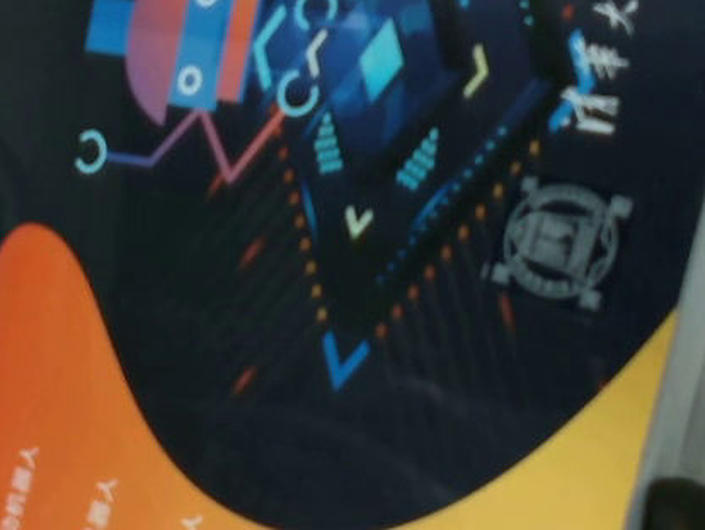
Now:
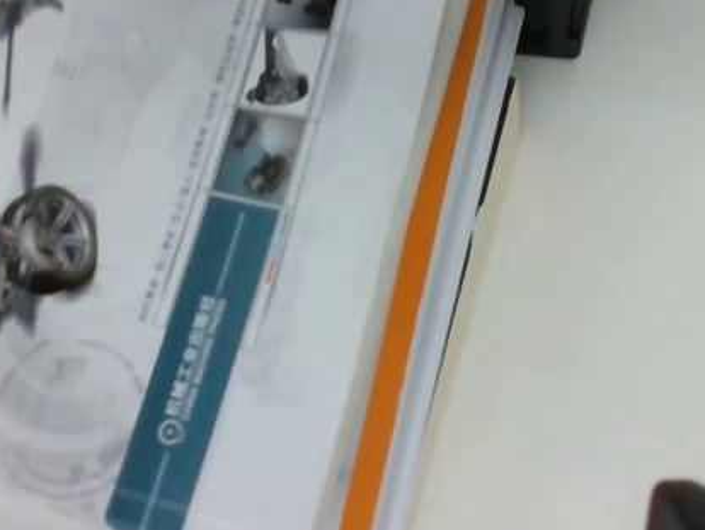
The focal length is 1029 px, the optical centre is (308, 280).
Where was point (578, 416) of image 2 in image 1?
out of view
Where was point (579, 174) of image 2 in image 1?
out of view
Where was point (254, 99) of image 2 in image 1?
out of view
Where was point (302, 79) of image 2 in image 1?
out of view
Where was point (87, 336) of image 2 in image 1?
out of view
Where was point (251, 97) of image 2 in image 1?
out of view
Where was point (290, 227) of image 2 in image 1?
out of view
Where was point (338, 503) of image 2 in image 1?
out of view
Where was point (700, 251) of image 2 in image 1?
out of view
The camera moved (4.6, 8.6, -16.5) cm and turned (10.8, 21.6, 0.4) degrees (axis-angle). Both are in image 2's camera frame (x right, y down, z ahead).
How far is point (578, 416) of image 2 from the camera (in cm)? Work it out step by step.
Same point in image 1: out of view, so can't triangulate
Depth: about 34.3 cm
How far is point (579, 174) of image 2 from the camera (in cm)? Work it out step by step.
Same point in image 1: out of view, so can't triangulate
Depth: about 36.3 cm
